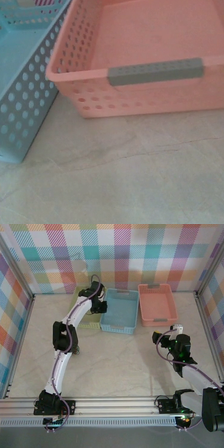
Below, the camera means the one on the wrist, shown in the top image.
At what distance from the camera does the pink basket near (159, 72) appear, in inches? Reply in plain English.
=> I'd estimate 7.6in.
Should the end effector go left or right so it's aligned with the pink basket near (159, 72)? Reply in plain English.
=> I'm going with right.
